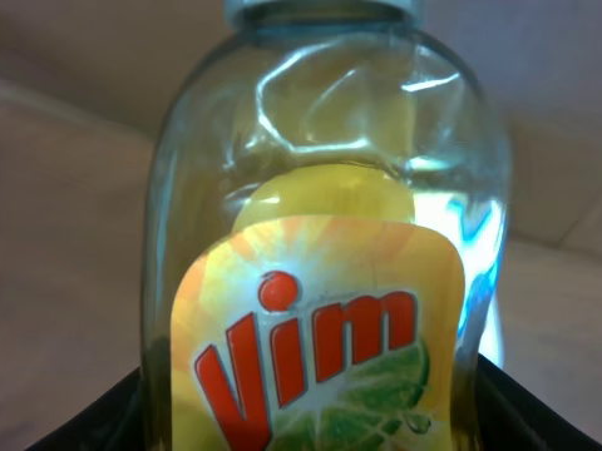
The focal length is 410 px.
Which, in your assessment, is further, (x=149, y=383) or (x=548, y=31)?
(x=548, y=31)

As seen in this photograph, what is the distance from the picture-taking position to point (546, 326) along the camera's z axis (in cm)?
28.7

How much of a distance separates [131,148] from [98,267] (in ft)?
0.46

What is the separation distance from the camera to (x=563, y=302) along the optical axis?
293 millimetres

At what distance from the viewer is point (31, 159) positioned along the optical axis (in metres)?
0.45

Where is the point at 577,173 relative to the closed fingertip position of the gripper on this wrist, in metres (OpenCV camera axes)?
(0.176, -0.069, 0.159)

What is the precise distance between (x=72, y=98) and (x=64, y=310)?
242 millimetres

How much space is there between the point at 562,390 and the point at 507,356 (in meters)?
0.04

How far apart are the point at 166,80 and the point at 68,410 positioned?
0.27 meters

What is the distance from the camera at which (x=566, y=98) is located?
0.22 meters

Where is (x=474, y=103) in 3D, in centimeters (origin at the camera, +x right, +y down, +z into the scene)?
(10.8, -7.6, 24.3)

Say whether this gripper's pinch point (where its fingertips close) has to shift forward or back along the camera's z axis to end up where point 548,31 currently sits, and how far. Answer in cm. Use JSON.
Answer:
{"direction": "forward", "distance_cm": 10.0}

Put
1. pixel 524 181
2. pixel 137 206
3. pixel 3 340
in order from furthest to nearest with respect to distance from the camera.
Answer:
pixel 137 206
pixel 3 340
pixel 524 181

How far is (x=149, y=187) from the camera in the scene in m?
0.41

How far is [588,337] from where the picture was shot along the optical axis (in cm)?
27.8

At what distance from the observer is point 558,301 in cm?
29.5

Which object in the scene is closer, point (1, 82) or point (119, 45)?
point (119, 45)

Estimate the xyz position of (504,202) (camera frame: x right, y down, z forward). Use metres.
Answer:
(0.157, -0.018, 0.301)

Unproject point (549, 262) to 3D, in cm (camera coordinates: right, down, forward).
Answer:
(20.1, 3.0, 31.1)

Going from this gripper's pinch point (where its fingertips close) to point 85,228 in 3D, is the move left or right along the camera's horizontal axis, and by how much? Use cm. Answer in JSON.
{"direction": "left", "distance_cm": 20.6}

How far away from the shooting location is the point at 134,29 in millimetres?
325

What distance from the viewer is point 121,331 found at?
1.094ft

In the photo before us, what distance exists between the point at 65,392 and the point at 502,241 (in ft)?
1.17

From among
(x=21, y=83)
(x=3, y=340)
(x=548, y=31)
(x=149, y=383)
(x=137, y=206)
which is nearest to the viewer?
(x=149, y=383)

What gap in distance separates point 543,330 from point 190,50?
34.1 centimetres

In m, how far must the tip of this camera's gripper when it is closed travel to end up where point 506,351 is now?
0.24

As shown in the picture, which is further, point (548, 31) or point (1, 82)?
point (1, 82)
